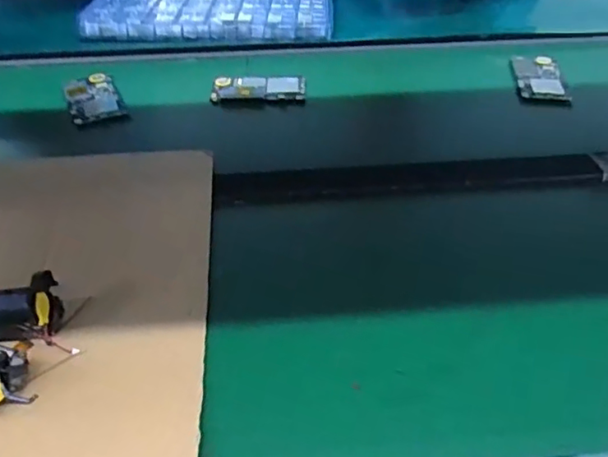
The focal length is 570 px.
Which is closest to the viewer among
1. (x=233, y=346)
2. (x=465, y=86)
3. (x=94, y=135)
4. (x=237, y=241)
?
(x=233, y=346)

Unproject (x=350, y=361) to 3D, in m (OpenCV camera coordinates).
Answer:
(0.037, 0.105, 0.447)

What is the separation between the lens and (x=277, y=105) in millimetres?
750

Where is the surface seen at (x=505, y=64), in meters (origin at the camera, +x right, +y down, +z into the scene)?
(0.285, -0.232, 0.799)

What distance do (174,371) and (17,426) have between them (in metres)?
0.112

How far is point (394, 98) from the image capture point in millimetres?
761

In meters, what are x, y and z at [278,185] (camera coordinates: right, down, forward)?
(-0.028, -0.047, 0.620)

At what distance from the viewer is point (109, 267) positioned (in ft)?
1.666

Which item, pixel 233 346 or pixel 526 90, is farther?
pixel 526 90

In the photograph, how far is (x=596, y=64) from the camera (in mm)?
800

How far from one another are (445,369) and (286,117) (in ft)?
1.341

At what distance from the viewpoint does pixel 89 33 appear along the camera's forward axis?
83.0cm

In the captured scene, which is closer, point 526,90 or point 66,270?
point 66,270

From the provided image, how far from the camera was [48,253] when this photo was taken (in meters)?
0.535

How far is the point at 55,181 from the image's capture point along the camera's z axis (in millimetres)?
585

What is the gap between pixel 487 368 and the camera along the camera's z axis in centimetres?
43.9

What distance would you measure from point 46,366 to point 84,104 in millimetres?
392

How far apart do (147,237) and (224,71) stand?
0.351 m

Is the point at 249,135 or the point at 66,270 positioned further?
the point at 249,135

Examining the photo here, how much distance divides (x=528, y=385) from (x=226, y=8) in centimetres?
70.4

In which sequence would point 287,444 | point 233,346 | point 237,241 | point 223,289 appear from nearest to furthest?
point 287,444 < point 233,346 < point 223,289 < point 237,241

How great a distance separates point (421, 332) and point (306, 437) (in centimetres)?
12.7

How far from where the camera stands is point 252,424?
1.337 ft
